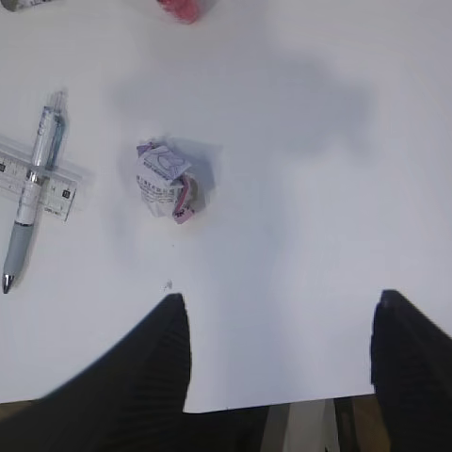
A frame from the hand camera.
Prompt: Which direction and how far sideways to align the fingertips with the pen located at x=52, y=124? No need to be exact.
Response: left: 15 centimetres

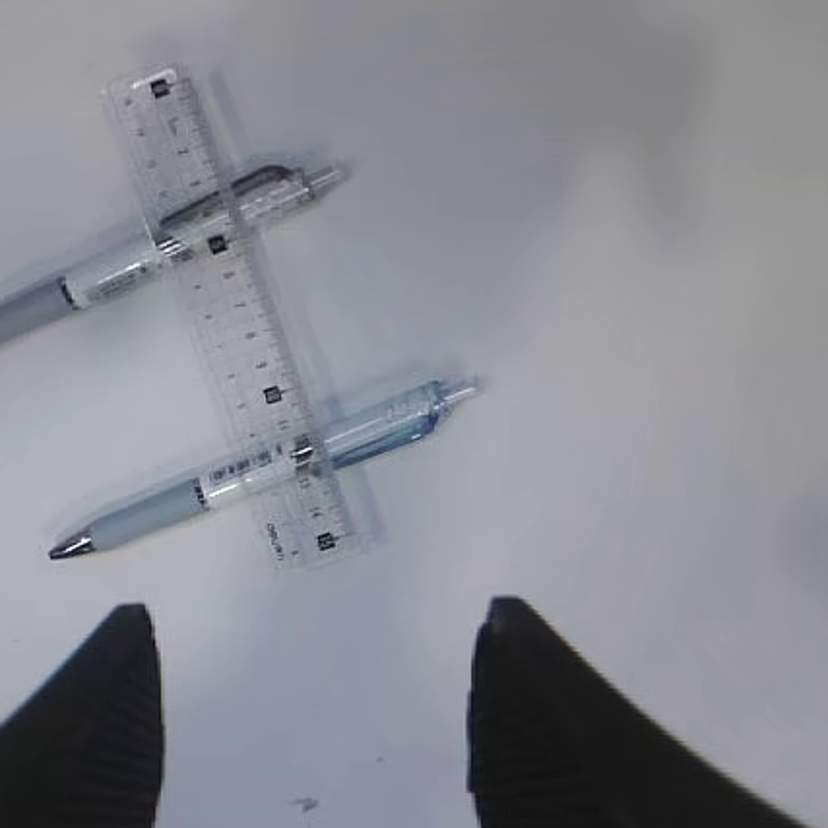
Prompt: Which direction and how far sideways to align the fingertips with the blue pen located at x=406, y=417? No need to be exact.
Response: right: 3 centimetres

